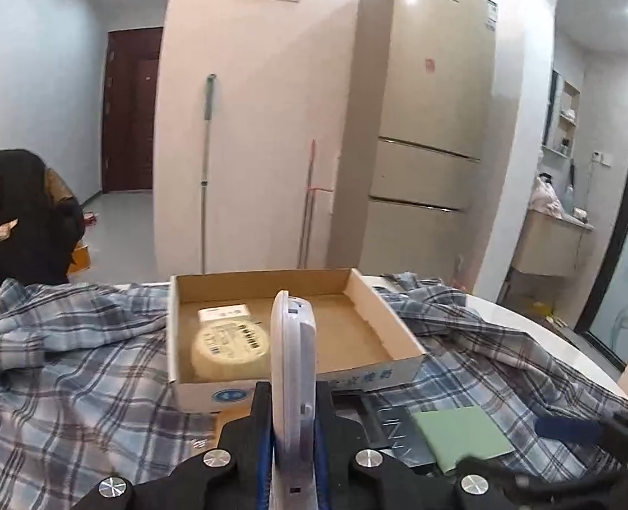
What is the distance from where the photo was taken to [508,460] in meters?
0.242

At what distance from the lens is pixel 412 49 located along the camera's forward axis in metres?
1.159

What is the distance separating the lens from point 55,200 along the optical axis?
44.38 inches

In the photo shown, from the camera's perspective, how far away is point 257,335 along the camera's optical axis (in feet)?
0.977

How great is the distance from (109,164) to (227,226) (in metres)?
3.053

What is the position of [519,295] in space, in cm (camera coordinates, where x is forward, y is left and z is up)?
(250.4, -172.4, -28.1)

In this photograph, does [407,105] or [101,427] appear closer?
[101,427]

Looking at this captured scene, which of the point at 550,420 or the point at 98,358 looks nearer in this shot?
the point at 550,420

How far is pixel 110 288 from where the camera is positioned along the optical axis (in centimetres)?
40.0

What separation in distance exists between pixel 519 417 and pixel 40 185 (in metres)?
1.602

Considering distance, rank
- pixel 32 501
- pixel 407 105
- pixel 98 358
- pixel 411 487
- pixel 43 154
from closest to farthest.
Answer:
1. pixel 411 487
2. pixel 32 501
3. pixel 98 358
4. pixel 407 105
5. pixel 43 154

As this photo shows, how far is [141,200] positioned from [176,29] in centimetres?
261.6

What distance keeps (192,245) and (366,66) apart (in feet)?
4.105

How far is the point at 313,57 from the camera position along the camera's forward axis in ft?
5.056

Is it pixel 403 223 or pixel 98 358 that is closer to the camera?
pixel 98 358

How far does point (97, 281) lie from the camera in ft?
5.924

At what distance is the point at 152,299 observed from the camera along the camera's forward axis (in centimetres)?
40.3

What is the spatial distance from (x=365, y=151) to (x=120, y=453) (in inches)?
56.08

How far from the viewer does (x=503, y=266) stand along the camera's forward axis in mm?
1786

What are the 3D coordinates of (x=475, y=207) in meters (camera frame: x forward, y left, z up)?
(1.768, -0.900, 0.289)

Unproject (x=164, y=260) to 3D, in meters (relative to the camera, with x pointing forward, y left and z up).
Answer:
(1.747, 0.806, -0.013)

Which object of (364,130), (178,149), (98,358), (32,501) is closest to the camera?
(32,501)

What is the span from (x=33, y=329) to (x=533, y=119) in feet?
6.751
